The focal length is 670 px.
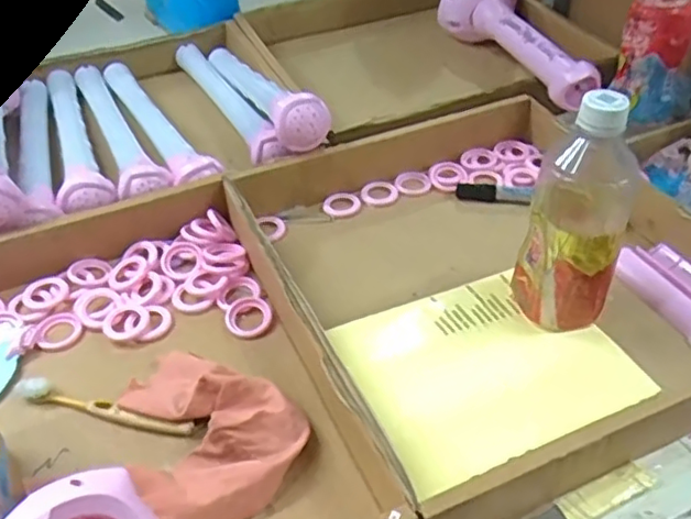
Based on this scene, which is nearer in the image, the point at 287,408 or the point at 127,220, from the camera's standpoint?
the point at 287,408

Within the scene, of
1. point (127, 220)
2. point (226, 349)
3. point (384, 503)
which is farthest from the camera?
point (127, 220)

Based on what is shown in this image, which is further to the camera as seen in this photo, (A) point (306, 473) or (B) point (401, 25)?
(B) point (401, 25)

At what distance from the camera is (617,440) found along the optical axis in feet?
1.382

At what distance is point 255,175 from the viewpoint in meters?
0.622

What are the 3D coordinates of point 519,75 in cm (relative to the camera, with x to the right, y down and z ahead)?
(20.8, -22.0, 80.6)

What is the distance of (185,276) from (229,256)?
0.043 meters

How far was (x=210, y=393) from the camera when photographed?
0.477m

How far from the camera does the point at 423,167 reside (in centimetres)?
71.5

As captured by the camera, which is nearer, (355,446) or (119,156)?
(355,446)

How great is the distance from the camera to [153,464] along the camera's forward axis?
1.510 ft

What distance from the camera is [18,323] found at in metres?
0.553

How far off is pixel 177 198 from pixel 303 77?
1.029 ft

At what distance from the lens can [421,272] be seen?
0.603m

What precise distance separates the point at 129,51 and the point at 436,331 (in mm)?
590

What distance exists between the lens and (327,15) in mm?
945

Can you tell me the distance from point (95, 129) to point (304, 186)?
26.7 cm

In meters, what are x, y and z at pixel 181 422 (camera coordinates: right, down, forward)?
(-0.114, 0.114, 0.469)

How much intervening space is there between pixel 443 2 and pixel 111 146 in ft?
1.599

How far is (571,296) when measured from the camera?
1.668ft

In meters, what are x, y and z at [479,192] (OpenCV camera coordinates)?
(0.132, -0.066, 0.665)

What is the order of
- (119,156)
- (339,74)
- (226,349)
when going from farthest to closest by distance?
(339,74)
(119,156)
(226,349)

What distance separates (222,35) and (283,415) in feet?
1.939
